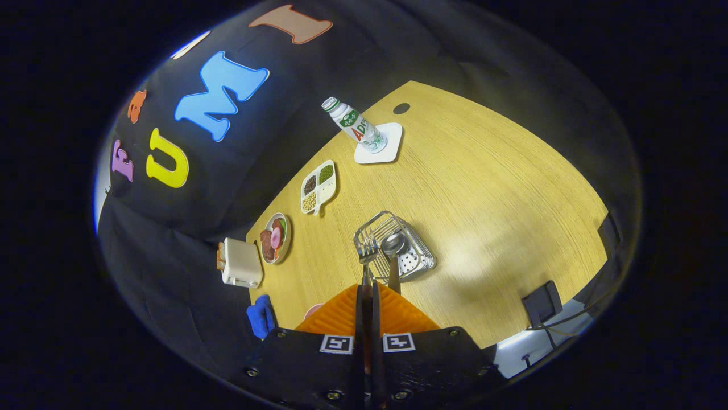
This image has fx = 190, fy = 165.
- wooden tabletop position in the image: x=483, y=188
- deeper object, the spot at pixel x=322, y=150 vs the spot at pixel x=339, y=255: the spot at pixel x=322, y=150
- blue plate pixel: not in frame
